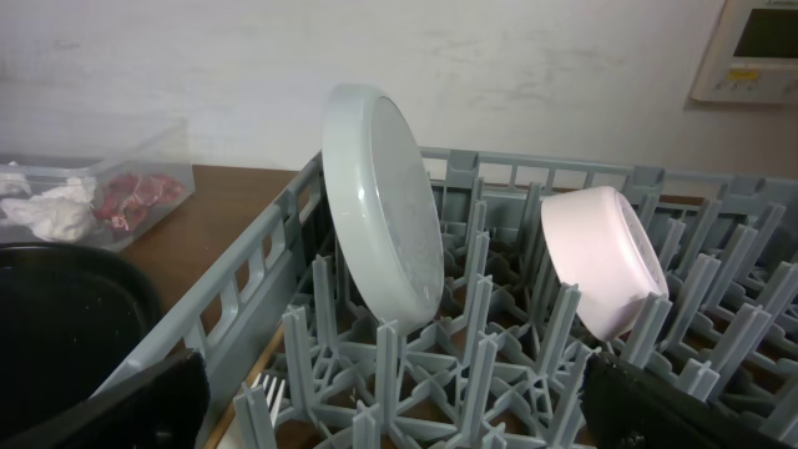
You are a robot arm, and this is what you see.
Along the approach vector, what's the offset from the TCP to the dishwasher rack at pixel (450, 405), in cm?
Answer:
11.9
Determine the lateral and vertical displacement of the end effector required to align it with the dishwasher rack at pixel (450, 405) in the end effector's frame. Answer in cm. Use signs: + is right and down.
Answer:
(3.6, 14.7)
